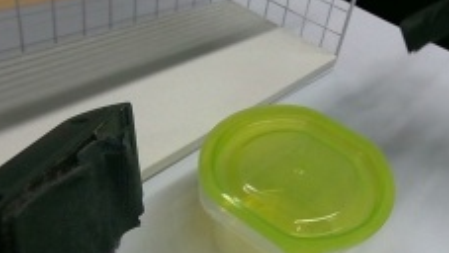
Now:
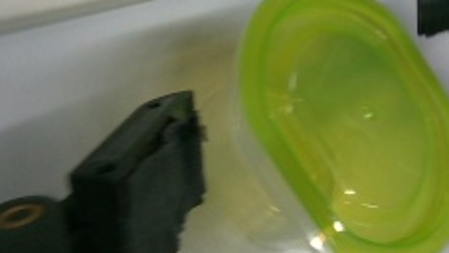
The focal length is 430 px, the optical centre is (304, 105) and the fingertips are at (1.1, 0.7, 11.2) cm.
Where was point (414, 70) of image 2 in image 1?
[332, 130]
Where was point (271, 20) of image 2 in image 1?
[212, 148]
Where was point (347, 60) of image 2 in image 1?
[281, 147]
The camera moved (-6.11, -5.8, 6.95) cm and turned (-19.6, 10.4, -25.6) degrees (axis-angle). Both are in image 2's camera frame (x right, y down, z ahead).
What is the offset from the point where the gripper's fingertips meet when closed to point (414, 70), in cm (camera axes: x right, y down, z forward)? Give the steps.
Match in image 1: (332, 130)
Lens distortion: small
With the camera's turn undone = (332, 130) rotated by (19.6, -10.4, 25.6) degrees = (275, -24)
Disparity in x = 275 - 414 = -139 px
Pixels from centre = 275 - 304 = -29 px
Depth = (focal length * move right - pixels from centre * move ahead) / disparity = (430 * (-6.11) - (-29) * 6.95) / (-139) = (-2627.3 - (-201.55)) / (-139) = -2425.75 / (-139) = 17.5 cm
Right of the camera = (x - centre x) * depth / focal length = (414 - 304) * 17.5 / 430 = 4.5 cm
Down from the camera = (y - centre y) * depth / focal length = (70 - 105) * 17.5 / 430 = -1.4 cm
From the fingertips = (right, down, depth) - fingertips = (4.5, -1.4, 17.5) - (1.1, 0.7, 11.2) = (3.4, -2.1, 6.3) cm
If I closed now, would that point be between the fingertips? no
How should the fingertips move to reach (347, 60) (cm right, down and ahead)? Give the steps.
Match in image 1: (281, 147)
Lens distortion: small
With the camera's turn undone = (281, 147) rotated by (19.6, -10.4, 25.6) degrees = (218, -32)
Disparity in x = 218 - 347 = -129 px
Pixels from centre = 218 - 304 = -86 px
Depth = (focal length * move right - pixels from centre * move ahead) / disparity = (430 * (-6.11) - (-86) * 6.95) / (-129) = (-2627.3 - (-597.7)) / (-129) = -2029.6 / (-129) = 15.7 cm
Right of the camera = (x - centre x) * depth / focal length = (347 - 304) * 15.7 / 430 = 1.6 cm
Down from the camera = (y - centre y) * depth / focal length = (60 - 105) * 15.7 / 430 = -1.6 cm
From the fingertips = (right, down, depth) - fingertips = (1.6, -1.6, 15.7) - (1.1, 0.7, 11.2) = (0.5, -2.3, 4.5) cm
If I closed now, would that point be between the fingertips? no
